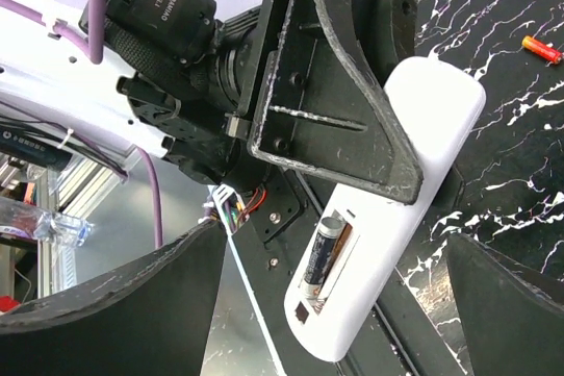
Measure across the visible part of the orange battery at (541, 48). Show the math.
Physical span ~ 4.2 cm
Endpoints: (524, 39), (560, 59)
Span in pixels = sqrt((560 - 524)**2 + (59 - 39)**2) = 41 px
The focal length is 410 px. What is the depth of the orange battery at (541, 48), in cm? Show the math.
Depth = focal length * physical span / span in pixels = 410 * 4.2 / 41 = 42.0 cm
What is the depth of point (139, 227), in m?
0.680
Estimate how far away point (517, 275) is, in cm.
9.9
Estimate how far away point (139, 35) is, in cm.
21.9
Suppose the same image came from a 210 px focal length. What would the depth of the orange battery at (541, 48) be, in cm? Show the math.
Depth = focal length * physical span / span in pixels = 210 * 4.2 / 41 = 21.5 cm
